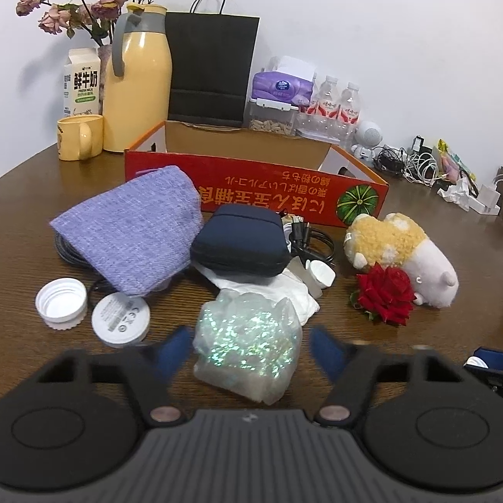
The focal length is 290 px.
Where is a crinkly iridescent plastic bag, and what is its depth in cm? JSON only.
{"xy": [247, 336], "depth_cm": 13.7}
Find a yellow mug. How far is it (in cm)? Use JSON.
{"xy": [79, 133], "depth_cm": 40.3}
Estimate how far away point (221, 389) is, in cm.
16.1
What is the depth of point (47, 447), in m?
0.039
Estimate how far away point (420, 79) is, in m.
0.654
